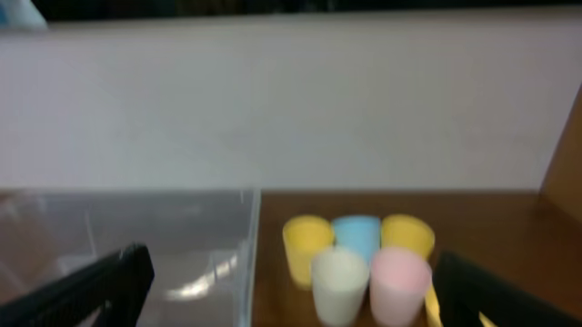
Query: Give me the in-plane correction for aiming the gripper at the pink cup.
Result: Right 14.6 centimetres, then down 22.9 centimetres.
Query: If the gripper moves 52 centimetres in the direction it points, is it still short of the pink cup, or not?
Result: Nope.
